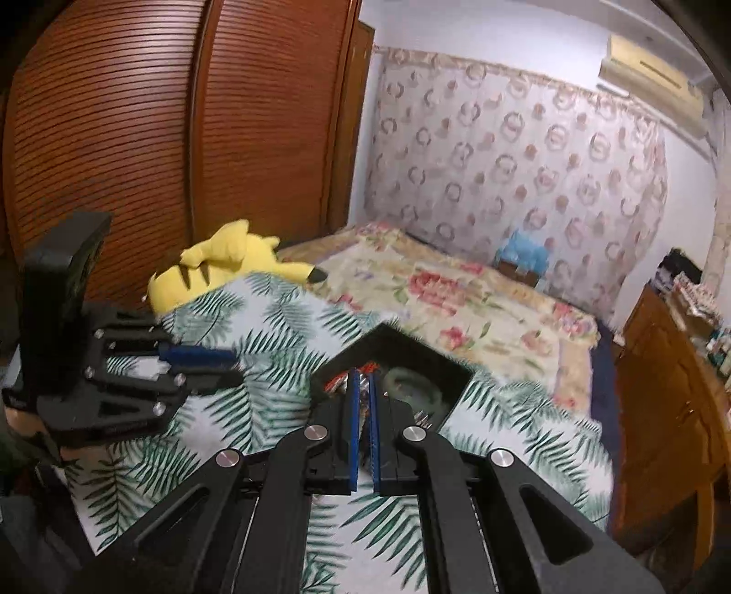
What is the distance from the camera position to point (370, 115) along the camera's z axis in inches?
76.32

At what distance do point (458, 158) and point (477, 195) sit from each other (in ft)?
1.002

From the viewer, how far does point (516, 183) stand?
1.596 m

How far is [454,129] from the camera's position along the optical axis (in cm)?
165.6

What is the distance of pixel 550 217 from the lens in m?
1.554

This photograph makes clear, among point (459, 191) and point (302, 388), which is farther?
point (459, 191)

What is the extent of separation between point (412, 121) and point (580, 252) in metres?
1.561

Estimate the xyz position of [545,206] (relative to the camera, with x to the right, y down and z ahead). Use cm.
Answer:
(124.6, -69.6, 154.7)

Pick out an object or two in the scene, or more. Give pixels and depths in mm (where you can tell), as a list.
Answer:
- box (434, 364): 315 mm
- slatted wardrobe (137, 137)

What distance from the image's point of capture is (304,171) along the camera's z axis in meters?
1.161

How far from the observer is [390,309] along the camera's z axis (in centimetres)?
96.8

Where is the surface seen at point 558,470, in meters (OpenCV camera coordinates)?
(0.231, 0.193, 0.233)

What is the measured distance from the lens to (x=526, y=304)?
44.34 inches

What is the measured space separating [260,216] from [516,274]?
1.525 m

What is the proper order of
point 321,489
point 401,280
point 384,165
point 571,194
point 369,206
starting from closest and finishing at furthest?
point 321,489 < point 401,280 < point 571,194 < point 384,165 < point 369,206

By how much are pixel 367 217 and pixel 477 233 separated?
983 millimetres

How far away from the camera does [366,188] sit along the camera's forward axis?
89.93 inches

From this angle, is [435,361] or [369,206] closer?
[435,361]
